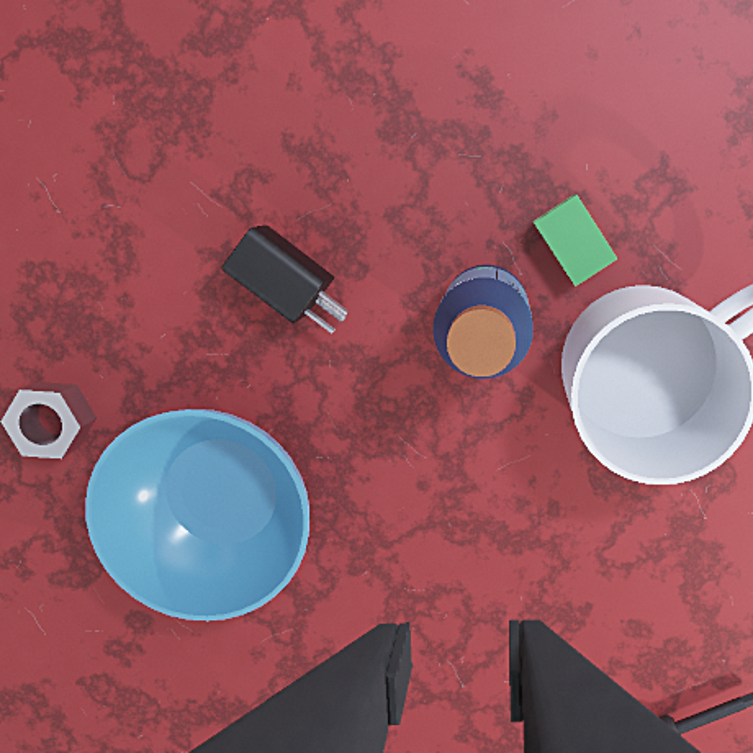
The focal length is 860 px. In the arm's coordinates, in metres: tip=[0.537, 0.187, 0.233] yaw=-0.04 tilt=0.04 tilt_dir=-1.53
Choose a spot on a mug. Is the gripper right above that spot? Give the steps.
Mug: pixel (665, 378)
Going straight down, the gripper lands at: (487, 359)
Gap right in the image ≈ 0.099 m
Gap up in the image ≈ -0.037 m
Image right, in the arm's axes = (cos(yaw), sin(yaw)) = (cos(-0.04), sin(-0.04)) = (0.999, -0.040)
Image up, in the arm's axes = (-sin(yaw), cos(yaw)) = (0.040, 0.999)
Move = gap right * image right + gap up * image up = 0.099 * (0.999, -0.040) + (-0.037) * (0.040, 0.999) = (0.097, -0.041) m
Goal = tip + move = (0.537, 0.187) + (0.097, -0.041) = (0.634, 0.146) m
Length of the move = sqrt(0.097^2 + (-0.041)^2) = 0.105 m
Lined up (within 0.02 m)? 0.105 >= 0.02, so no
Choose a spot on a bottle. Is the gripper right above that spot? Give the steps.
Bottle: pixel (483, 323)
Going straight down, the gripper lands at: (487, 359)
Gap right in the image ≈ -0.001 m
Gap up in the image ≈ 0.017 m
Image right, in the arm's axes = (cos(yaw), sin(yaw)) = (cos(-0.04), sin(-0.04)) = (0.999, -0.040)
Image up, in the arm's axes = (-sin(yaw), cos(yaw)) = (0.040, 0.999)
Move = gap right * image right + gap up * image up = -0.001 * (0.999, -0.040) + 0.017 * (0.040, 0.999) = (0.000, 0.017) m
Goal = tip + move = (0.537, 0.187) + (0.000, 0.017) = (0.537, 0.204) m
Length of the move = sqrt(0.000^2 + 0.017^2) = 0.017 m
Lined up (within 0.02 m)? 0.017 < 0.02, so yes
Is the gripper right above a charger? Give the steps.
Charger: pixel (282, 275)
Going straight down, the gripper lands at: (487, 359)
Gap right in the image ≈ -0.107 m
Gap up in the image ≈ 0.033 m
Image right, in the arm's axes = (cos(yaw), sin(yaw)) = (cos(-0.04), sin(-0.04)) = (0.999, -0.040)
Image up, in the arm's axes = (-sin(yaw), cos(yaw)) = (0.040, 0.999)
Move = gap right * image right + gap up * image up = -0.107 * (0.999, -0.040) + 0.033 * (0.040, 0.999) = (-0.106, 0.037) m
Goal = tip + move = (0.537, 0.187) + (-0.106, 0.037) = (0.431, 0.224) m
Length of the move = sqrt((-0.106)^2 + 0.037^2) = 0.112 m
Lined up (within 0.02 m)? 0.112 >= 0.02, so no
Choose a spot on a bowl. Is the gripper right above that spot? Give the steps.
Bowl: pixel (198, 514)
Going straight down, the gripper lands at: (487, 359)
Gap right in the image ≈ -0.178 m
Gap up in the image ≈ -0.110 m
Image right, in the arm's axes = (cos(yaw), sin(yaw)) = (cos(-0.04), sin(-0.04)) = (0.999, -0.040)
Image up, in the arm's axes = (-sin(yaw), cos(yaw)) = (0.040, 0.999)
Move = gap right * image right + gap up * image up = -0.178 * (0.999, -0.040) + (-0.110) * (0.040, 0.999) = (-0.182, -0.103) m
Goal = tip + move = (0.537, 0.187) + (-0.182, -0.103) = (0.355, 0.084) m
Length of the move = sqrt((-0.182)^2 + (-0.103)^2) = 0.209 m
Lined up (within 0.02 m)? 0.209 >= 0.02, so no
